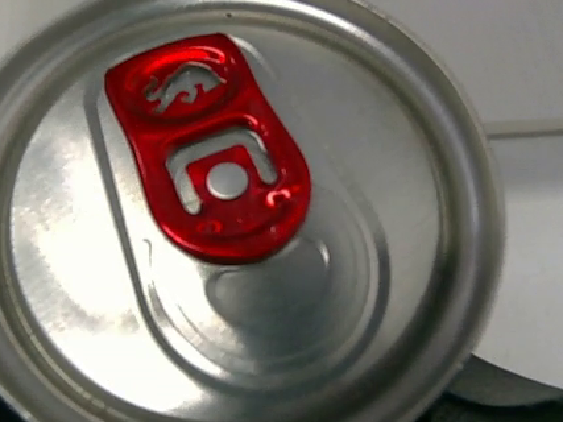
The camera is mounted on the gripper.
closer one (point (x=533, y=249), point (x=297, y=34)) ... point (x=297, y=34)
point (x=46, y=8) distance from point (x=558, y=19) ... 0.37m
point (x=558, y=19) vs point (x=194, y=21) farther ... point (x=558, y=19)
